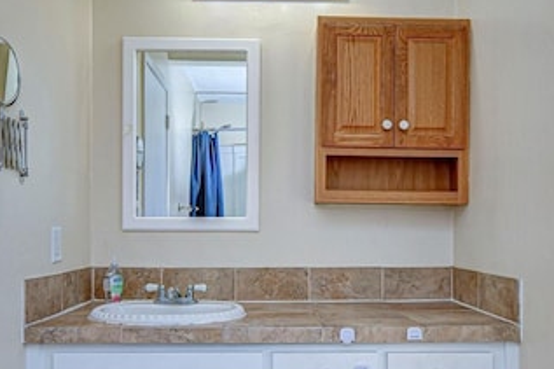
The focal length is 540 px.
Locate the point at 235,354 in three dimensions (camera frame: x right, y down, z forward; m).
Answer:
(-0.13, 0.55, 1.71)

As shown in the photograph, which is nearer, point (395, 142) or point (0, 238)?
point (0, 238)

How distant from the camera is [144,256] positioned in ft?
7.45

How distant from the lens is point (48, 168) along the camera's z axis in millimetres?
1876

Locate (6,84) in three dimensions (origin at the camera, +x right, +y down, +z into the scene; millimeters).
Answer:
(-757, -276, 1568)

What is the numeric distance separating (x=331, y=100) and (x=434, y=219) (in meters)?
0.68

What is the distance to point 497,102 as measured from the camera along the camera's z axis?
1.88 meters

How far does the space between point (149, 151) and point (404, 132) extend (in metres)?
1.06

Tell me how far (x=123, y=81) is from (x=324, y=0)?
91cm

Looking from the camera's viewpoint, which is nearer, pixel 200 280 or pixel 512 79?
pixel 512 79

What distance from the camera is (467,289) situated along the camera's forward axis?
2070 mm

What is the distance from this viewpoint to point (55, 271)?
6.28 feet

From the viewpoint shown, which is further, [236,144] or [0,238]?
[236,144]

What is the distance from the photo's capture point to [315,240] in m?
2.28

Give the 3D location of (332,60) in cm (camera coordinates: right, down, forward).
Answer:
(22, -49, 214)

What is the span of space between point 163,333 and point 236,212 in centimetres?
70

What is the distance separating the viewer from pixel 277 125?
2300 millimetres

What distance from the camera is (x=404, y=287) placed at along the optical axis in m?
2.24

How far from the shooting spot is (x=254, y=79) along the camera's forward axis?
2273mm

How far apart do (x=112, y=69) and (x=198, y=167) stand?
55 cm

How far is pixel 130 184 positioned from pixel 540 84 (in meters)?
1.59
